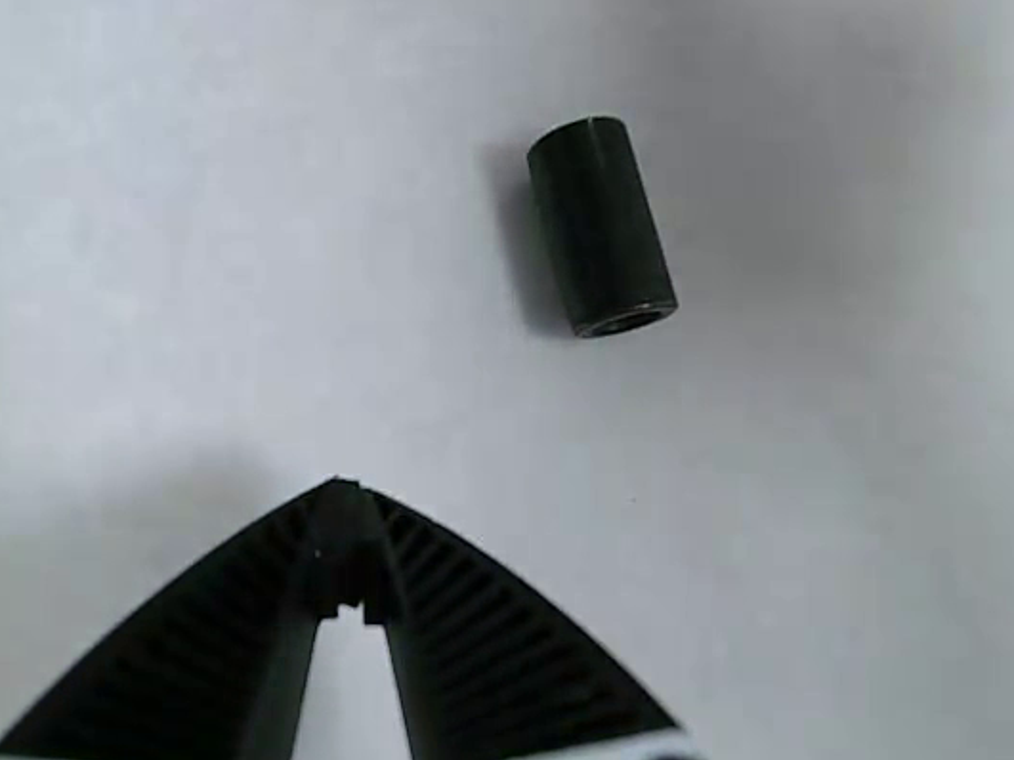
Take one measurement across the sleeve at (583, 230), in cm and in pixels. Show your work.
True span: about 1.8 cm
Edges: (543, 243), (650, 211)
Span in the image = sqrt((650 - 543)^2 + (243 - 211)^2) = 112 px
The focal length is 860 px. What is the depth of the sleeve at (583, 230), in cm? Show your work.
Depth = focal length * true span / span in the image = 860 * 1.8 / 112 = 13.8 cm
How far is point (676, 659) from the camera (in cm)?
14.4
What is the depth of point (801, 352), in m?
0.153
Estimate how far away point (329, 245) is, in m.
0.161
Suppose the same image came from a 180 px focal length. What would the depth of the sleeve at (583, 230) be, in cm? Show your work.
Depth = focal length * true span / span in the image = 180 * 1.8 / 112 = 2.9 cm
